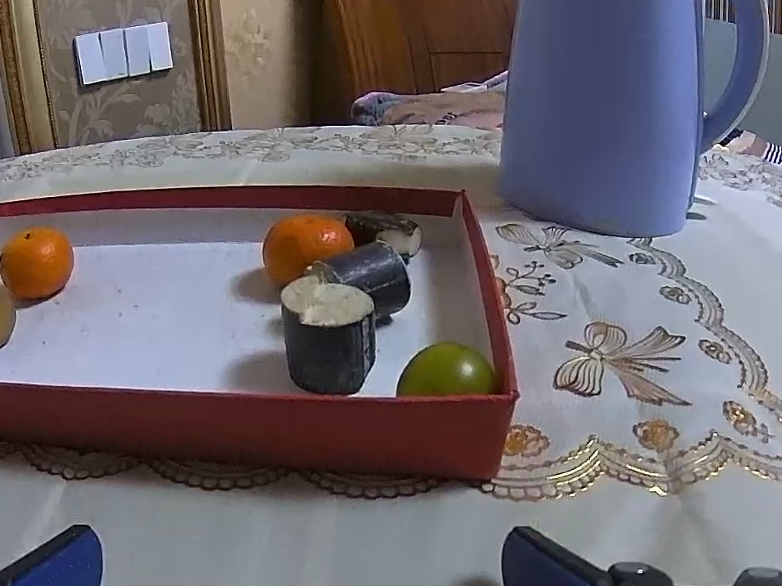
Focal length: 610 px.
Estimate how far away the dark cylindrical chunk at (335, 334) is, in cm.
21.7
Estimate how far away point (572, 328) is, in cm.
25.8
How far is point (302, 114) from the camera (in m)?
1.22
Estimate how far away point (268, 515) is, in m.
0.18
